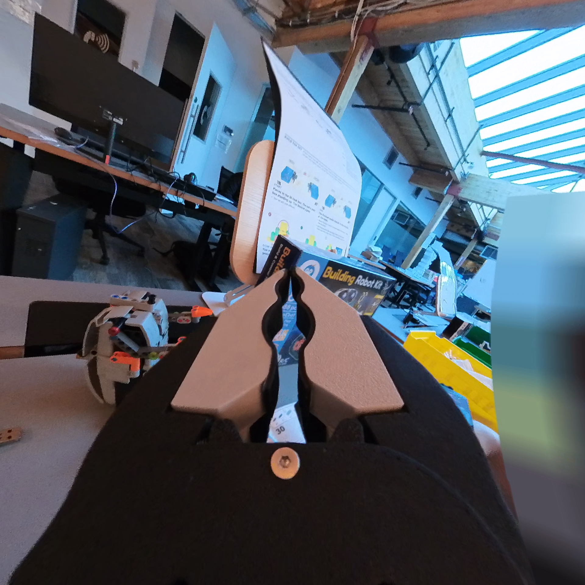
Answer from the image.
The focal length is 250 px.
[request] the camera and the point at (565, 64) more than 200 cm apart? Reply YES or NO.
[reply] YES
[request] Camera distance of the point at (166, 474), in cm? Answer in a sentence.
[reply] In this image, the depth of the point at (166, 474) is roughly 4.9 cm.
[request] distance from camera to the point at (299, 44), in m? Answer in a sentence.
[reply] The camera sees the point at (299, 44) at a depth of 3.421 m.
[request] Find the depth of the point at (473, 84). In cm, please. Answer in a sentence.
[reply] The z-distance from the camera to the point at (473, 84) is 440.8 cm.
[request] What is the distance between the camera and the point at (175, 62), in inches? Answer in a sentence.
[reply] The z-distance from the camera to the point at (175, 62) is 129.8 in.
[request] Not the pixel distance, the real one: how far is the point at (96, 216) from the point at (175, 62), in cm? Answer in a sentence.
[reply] A string stretched from the point at (96, 216) to the point at (175, 62) would measure 295.1 cm.
